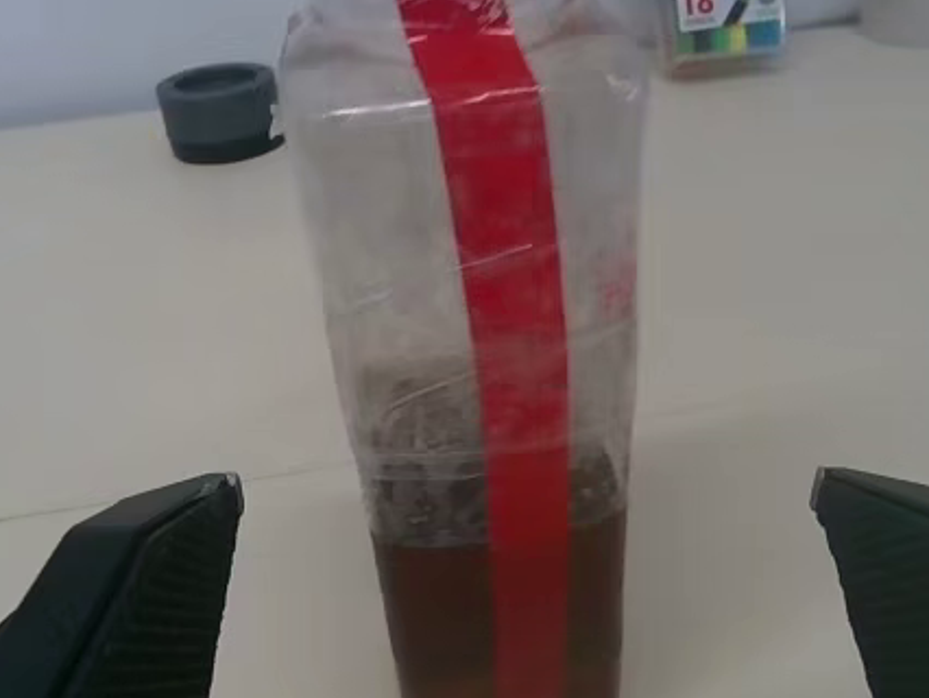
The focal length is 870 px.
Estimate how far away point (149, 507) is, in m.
0.085
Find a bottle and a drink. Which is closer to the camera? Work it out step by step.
Bottle: at (474, 334), depth ≈ 11.5 cm
Drink: at (504, 651), depth ≈ 14.6 cm
Comparison: 11.5 < 14.6
Answer: bottle
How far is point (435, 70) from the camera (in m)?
0.099
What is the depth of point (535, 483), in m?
0.128
